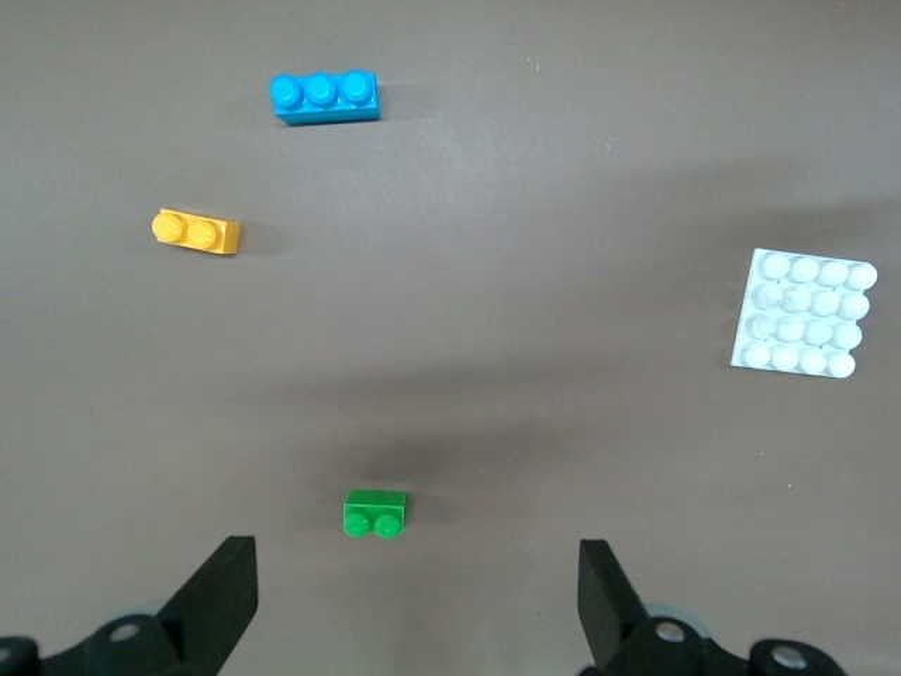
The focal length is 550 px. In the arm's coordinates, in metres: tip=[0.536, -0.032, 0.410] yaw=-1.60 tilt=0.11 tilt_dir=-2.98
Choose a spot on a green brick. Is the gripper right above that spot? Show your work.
Green brick: pixel (376, 513)
Where the gripper would land: (436, 326)
Gap right in the image ≈ -0.067 m
Gap up in the image ≈ -0.186 m
Image right, in the arm's axes = (cos(yaw), sin(yaw)) = (cos(-1.60), sin(-1.60)) = (-0.029, -1.000)
Image up, in the arm's axes = (-sin(yaw), cos(yaw)) = (1.000, -0.029)
Move = gap right × image right + gap up × image up = -0.067 × (-0.029, -1.000) + (-0.186) × (1.000, -0.029) = (-0.184, 0.072) m
Goal = tip + move = (0.536, -0.032) + (-0.184, 0.072) = (0.352, 0.040) m
Distance to move = √((-0.184)² + 0.072²) = 0.198 m
Lined up (within 0.02 m)? 0.198 ≥ 0.02, so no
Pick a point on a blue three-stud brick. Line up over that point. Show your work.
Blue three-stud brick: pixel (320, 97)
Where the gripper would land: (436, 326)
Gap right in the image ≈ -0.097 m
Gap up in the image ≈ 0.215 m
Image right, in the arm's axes = (cos(yaw), sin(yaw)) = (cos(-1.60), sin(-1.60)) = (-0.029, -1.000)
Image up, in the arm's axes = (-sin(yaw), cos(yaw)) = (1.000, -0.029)
Move = gap right × image right + gap up × image up = -0.097 × (-0.029, -1.000) + 0.215 × (1.000, -0.029) = (0.218, 0.091) m
Goal = tip + move = (0.536, -0.032) + (0.218, 0.091) = (0.754, 0.059) m
Distance to move = √(0.218² + 0.091²) = 0.236 m
Lined up already (within 0.02 m)? 0.236 ≥ 0.02, so no
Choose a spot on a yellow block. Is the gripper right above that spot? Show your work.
Yellow block: pixel (179, 228)
Where the gripper would land: (436, 326)
Gap right in the image ≈ -0.234 m
Gap up in the image ≈ 0.105 m
Image right, in the arm's axes = (cos(yaw), sin(yaw)) = (cos(-1.60), sin(-1.60)) = (-0.029, -1.000)
Image up, in the arm's axes = (-sin(yaw), cos(yaw)) = (1.000, -0.029)
Move = gap right × image right + gap up × image up = -0.234 × (-0.029, -1.000) + 0.105 × (1.000, -0.029) = (0.112, 0.231) m
Goal = tip + move = (0.536, -0.032) + (0.112, 0.231) = (0.648, 0.199) m
Distance to move = √(0.112² + 0.231²) = 0.257 m
Lined up (within 0.02 m)? 0.257 ≥ 0.02, so no
